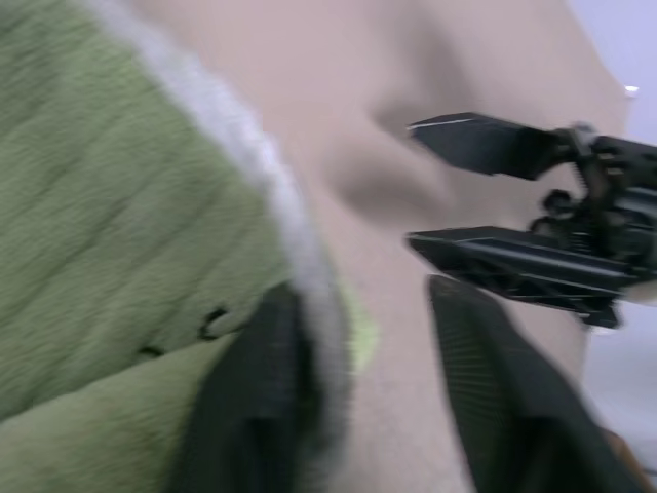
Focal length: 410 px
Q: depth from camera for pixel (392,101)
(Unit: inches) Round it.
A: 8 in from the camera.
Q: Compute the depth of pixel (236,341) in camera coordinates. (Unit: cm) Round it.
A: Roughly 7 cm from the viewpoint.
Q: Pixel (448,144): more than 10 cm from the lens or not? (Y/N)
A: Y
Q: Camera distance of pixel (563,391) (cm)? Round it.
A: The depth is 6 cm.
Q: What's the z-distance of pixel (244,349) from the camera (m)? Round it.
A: Somewhere near 0.07 m.
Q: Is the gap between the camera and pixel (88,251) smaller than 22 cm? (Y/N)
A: Y
